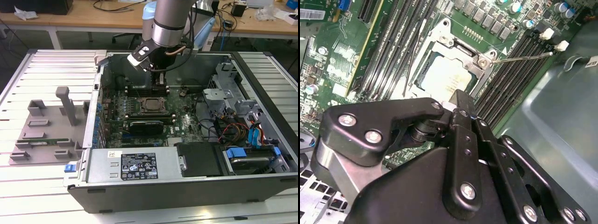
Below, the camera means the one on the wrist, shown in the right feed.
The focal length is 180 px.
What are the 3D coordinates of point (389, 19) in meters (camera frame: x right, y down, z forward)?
(-0.055, -0.086, 0.172)

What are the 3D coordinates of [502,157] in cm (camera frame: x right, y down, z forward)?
(2.7, 2.3, 9.2)

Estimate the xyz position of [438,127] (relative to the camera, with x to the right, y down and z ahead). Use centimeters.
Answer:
(-0.6, 1.0, 11.1)

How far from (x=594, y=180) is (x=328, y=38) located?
0.249 meters

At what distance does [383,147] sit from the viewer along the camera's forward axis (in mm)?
67

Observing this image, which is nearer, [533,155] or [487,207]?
[487,207]

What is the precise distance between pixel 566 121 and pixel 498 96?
0.246 feet

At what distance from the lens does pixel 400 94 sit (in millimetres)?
206

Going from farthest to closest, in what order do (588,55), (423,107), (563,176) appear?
(588,55) → (563,176) → (423,107)

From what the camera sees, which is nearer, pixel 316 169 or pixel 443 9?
pixel 316 169

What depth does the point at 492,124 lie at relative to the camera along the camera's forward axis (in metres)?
0.227

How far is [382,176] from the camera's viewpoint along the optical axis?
6.3cm

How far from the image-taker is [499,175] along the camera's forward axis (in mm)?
80

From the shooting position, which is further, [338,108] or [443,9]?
[443,9]

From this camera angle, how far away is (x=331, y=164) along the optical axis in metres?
0.069

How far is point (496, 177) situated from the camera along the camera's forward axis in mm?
82

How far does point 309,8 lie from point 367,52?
4.8cm

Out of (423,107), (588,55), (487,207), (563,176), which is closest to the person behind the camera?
(487,207)

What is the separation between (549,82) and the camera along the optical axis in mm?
202

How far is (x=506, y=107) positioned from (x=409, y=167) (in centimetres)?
17.3

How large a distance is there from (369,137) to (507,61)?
0.555 feet

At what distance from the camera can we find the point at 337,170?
2.61 inches

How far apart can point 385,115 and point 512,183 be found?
62 millimetres
